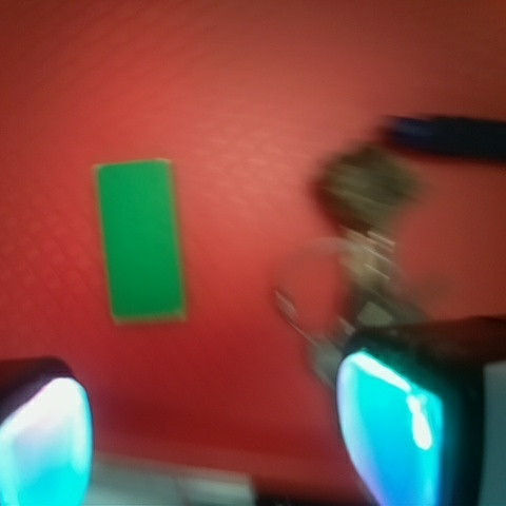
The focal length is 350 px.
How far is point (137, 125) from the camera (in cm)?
16.3
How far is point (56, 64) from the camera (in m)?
0.161
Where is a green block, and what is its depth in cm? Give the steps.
Position in the image: (136, 195)
Edges: (133, 162), (149, 320)
Apparent span = √((149 - 133)² + (320 - 162)²) = 159 px
Physical span ≈ 7.4 cm
Depth = focal length · physical span / apparent span = 350 · 7.4 / 159 = 16.3 cm
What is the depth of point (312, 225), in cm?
16.5
